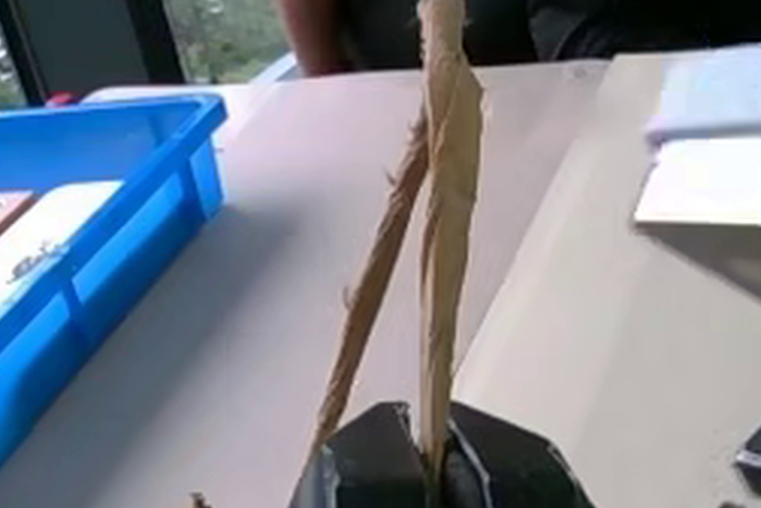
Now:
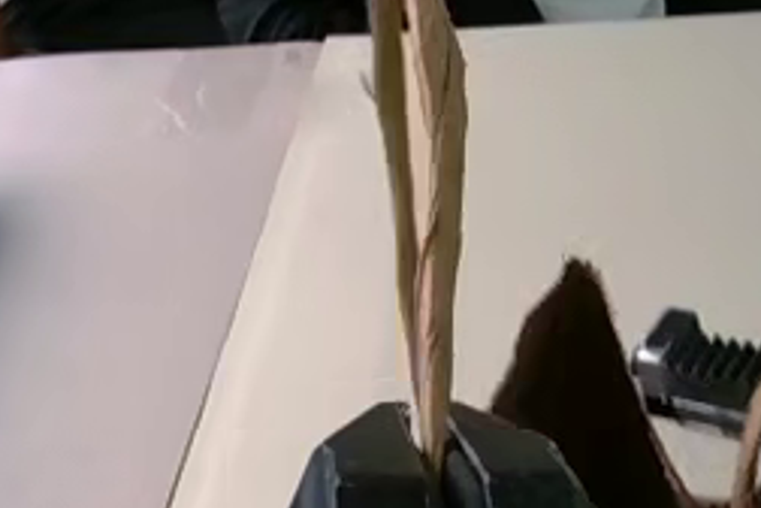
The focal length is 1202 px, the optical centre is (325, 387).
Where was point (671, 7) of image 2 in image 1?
out of view
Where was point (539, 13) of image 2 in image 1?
out of view
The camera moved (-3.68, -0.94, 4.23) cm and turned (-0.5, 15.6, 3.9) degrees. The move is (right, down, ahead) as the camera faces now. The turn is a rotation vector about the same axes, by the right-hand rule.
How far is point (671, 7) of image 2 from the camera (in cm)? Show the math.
In image 1: out of view, so can't triangulate
Estimated depth ~ 97.1 cm
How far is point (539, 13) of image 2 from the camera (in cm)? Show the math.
In image 1: out of view, so can't triangulate
Estimated depth ~ 92.0 cm
